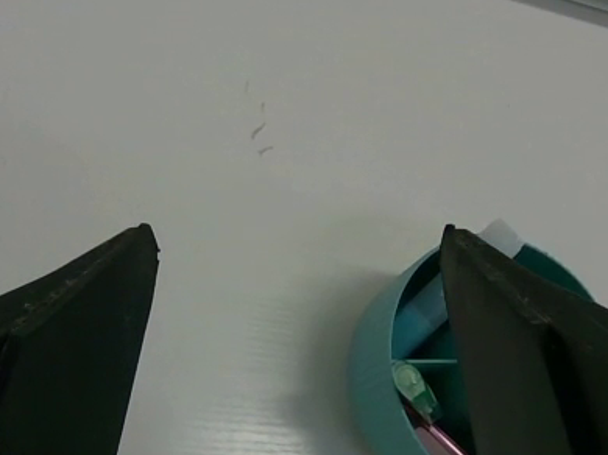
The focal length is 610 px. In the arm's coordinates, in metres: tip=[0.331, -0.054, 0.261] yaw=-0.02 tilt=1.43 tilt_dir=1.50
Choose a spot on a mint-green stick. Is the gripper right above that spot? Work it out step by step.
Mint-green stick: pixel (413, 387)
Where the gripper would land: (176, 417)
Offset right in the image ~ 0.099 m
Offset up in the image ~ 0.000 m
Image right, in the arm's axes = (cos(yaw), sin(yaw)) = (cos(-0.02), sin(-0.02)) = (1.000, -0.020)
Image up, in the arm's axes = (-sin(yaw), cos(yaw)) = (0.020, 1.000)
Move = offset right * image right + offset up * image up = 0.099 * (1.000, -0.020) + 0.000 * (0.020, 1.000) = (0.099, -0.002) m
Goal = tip + move = (0.331, -0.054) + (0.099, -0.002) = (0.430, -0.056) m
Distance to move = sqrt(0.099**2 + (-0.002)**2) = 0.099 m
Lined up (within 0.02 m)? 0.099 >= 0.02, so no
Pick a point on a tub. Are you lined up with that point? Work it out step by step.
Tub: pixel (384, 376)
Where the gripper would land: (176, 417)
Offset right in the image ~ 0.096 m
Offset up in the image ~ 0.011 m
Image right, in the arm's axes = (cos(yaw), sin(yaw)) = (cos(-0.02), sin(-0.02)) = (1.000, -0.020)
Image up, in the arm's axes = (-sin(yaw), cos(yaw)) = (0.020, 1.000)
Move = offset right * image right + offset up * image up = 0.096 * (1.000, -0.020) + 0.011 * (0.020, 1.000) = (0.096, 0.009) m
Goal = tip + move = (0.331, -0.054) + (0.096, 0.009) = (0.427, -0.045) m
Distance to move = sqrt(0.096**2 + 0.009**2) = 0.096 m
Lined up (within 0.02 m)? 0.096 >= 0.02, so no
